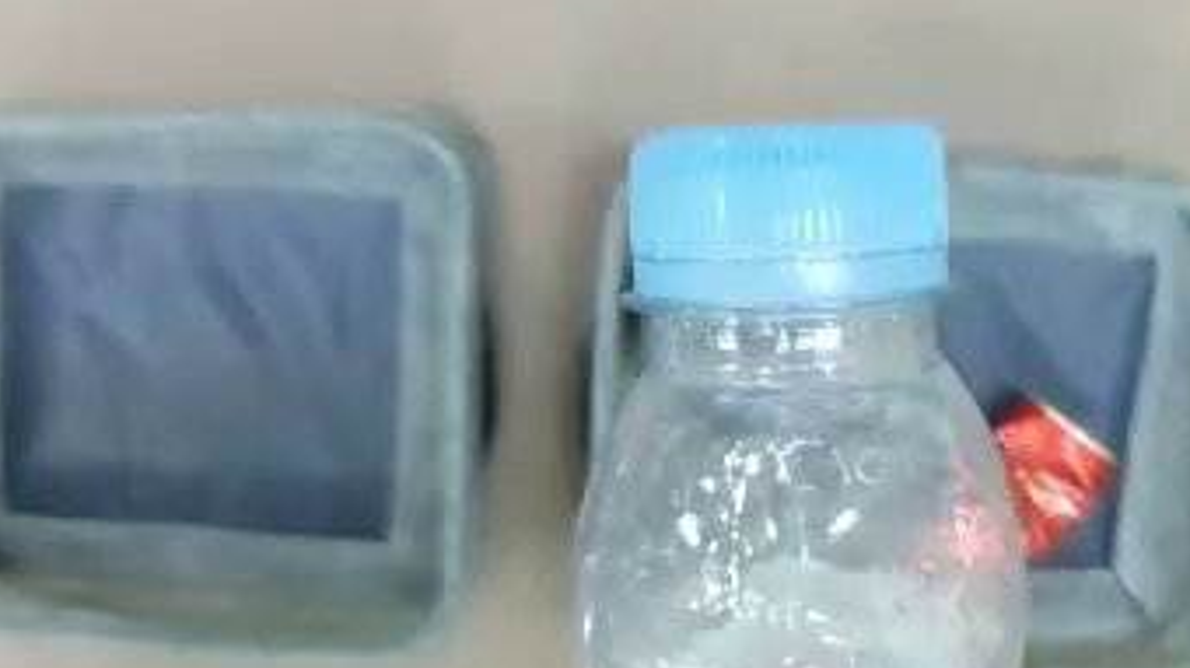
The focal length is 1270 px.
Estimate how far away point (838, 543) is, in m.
0.10
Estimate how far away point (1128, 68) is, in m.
0.54
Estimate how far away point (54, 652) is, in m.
0.58
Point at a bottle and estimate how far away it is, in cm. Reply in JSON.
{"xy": [803, 620], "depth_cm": 10.0}
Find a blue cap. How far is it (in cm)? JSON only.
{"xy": [792, 211], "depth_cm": 10.3}
